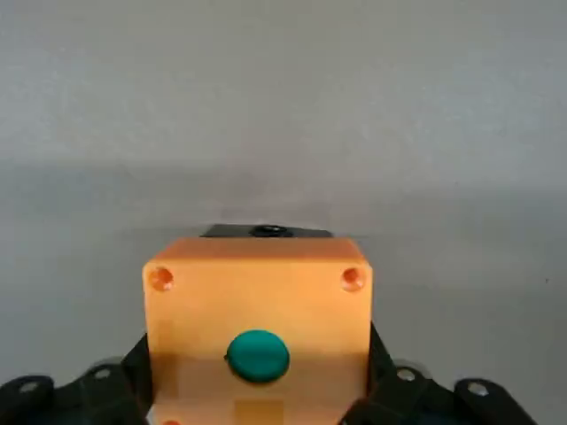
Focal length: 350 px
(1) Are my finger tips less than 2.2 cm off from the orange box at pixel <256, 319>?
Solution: nope
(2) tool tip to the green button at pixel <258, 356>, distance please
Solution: 3.8 cm, roughly.
